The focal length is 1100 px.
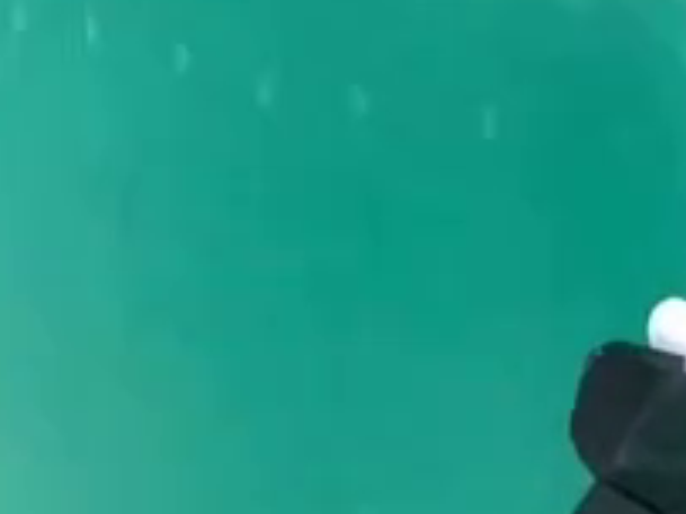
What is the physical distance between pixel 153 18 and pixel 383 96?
0.118 ft

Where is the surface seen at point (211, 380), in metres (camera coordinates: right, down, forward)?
(-0.019, 0.019, 0.184)

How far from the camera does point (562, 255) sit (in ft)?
0.541

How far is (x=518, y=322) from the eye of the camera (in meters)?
0.169

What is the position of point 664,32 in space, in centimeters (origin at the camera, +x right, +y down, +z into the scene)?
(4.6, -3.3, 15.4)

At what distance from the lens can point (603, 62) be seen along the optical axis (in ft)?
0.517

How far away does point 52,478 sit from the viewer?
0.194 meters

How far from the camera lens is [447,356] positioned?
17.3 cm

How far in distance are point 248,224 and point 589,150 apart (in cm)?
5.4

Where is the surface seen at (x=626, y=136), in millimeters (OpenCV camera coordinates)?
(42, -18, 159)

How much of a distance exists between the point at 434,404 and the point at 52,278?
6.2 centimetres

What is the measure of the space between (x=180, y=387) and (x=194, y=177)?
0.033 metres

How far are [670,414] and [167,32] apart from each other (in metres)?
0.113

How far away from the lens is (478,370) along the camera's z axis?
0.565ft

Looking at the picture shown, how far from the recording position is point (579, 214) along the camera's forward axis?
16.3 centimetres

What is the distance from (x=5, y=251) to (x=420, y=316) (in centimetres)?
6.5

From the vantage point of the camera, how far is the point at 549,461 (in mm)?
172

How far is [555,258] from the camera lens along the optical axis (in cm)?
16.5
